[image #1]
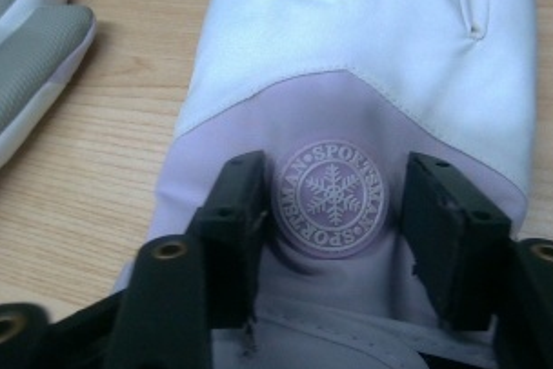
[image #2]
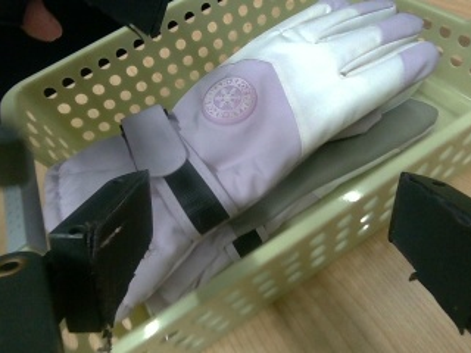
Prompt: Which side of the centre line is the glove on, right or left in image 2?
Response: right

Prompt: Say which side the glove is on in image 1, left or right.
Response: left

